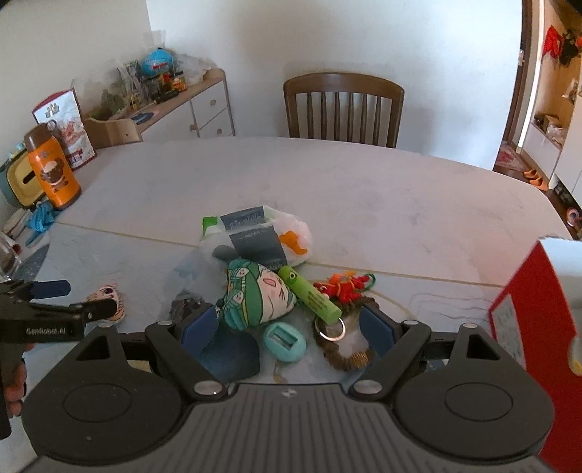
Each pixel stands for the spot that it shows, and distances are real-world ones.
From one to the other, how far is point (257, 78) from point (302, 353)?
1.156m

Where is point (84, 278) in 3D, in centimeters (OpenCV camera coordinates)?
(-29.2, 5.1, 30.6)

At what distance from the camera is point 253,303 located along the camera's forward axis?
219 millimetres

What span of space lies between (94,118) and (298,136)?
79.5cm

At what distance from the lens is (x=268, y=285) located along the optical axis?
0.234 metres

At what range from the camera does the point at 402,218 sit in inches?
13.33

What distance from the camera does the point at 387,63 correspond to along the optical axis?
85.7 cm

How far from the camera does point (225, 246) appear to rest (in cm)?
27.3

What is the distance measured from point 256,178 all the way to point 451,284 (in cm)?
32.3

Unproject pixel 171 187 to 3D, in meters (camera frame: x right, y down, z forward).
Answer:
(-0.203, -0.097, 0.437)

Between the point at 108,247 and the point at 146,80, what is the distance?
0.890m

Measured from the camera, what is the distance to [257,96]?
3.573 feet

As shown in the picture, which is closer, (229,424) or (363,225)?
(229,424)

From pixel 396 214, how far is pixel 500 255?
0.526ft

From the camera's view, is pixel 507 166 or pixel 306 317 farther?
pixel 507 166

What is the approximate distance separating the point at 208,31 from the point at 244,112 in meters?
0.445

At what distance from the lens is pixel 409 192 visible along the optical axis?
37.6 centimetres

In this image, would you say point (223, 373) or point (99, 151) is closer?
point (223, 373)

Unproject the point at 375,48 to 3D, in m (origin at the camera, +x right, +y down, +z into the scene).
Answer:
(0.339, -0.764, 0.825)

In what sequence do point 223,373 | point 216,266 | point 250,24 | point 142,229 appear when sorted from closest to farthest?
point 223,373 < point 216,266 < point 142,229 < point 250,24

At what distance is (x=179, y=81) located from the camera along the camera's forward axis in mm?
862

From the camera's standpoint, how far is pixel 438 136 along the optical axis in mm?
1020

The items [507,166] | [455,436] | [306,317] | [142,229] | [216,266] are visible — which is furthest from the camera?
[507,166]
